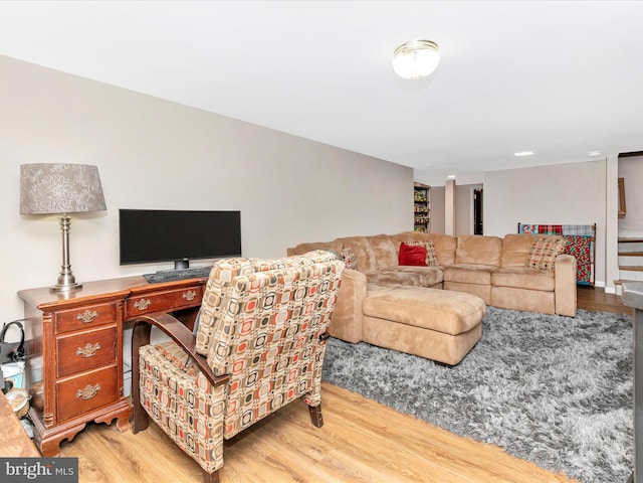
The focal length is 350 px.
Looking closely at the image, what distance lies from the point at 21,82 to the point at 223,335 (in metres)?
2.17

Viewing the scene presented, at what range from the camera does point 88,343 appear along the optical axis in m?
1.89

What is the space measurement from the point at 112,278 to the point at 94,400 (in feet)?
3.12

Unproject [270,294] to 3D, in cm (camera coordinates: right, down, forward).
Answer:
(-21, 21, 142)

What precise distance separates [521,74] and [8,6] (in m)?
2.97

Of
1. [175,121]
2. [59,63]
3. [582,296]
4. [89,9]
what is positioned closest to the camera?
[89,9]

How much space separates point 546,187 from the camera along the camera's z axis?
20.9 ft

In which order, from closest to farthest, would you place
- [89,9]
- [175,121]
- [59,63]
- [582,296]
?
1. [89,9]
2. [59,63]
3. [175,121]
4. [582,296]

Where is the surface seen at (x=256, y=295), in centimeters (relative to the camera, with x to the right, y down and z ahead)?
(-25, 21, 136)

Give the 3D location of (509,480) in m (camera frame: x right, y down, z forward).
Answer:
(0.85, 1.07, 1.58)

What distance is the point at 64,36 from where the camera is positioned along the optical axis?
193 cm

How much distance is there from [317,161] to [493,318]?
9.13ft

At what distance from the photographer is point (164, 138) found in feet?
9.45

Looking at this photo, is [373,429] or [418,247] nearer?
[373,429]

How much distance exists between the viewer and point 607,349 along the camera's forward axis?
3.01 meters

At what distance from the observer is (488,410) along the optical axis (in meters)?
2.11

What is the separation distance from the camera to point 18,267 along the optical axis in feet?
7.12

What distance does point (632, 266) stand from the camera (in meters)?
5.54

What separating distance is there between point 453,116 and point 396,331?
2.09 m

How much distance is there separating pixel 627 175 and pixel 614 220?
988 millimetres

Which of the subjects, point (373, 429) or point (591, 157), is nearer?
point (373, 429)

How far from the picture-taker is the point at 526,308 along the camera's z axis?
4.30 m

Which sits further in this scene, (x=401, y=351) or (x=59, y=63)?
(x=401, y=351)
